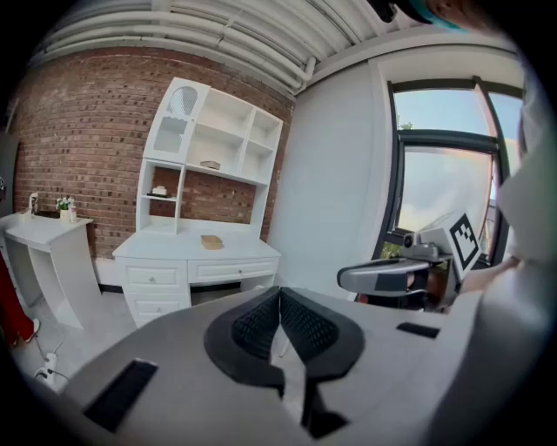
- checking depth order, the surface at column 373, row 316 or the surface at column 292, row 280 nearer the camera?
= surface at column 373, row 316
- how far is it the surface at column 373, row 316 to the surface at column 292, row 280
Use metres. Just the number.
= 1.36
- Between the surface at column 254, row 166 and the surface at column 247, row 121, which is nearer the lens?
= surface at column 247, row 121
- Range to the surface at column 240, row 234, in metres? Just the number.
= 1.25
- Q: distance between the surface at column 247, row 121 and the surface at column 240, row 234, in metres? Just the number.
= 1.07
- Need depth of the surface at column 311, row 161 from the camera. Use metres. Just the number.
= 1.26
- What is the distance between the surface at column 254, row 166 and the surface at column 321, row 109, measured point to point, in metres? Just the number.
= 1.02
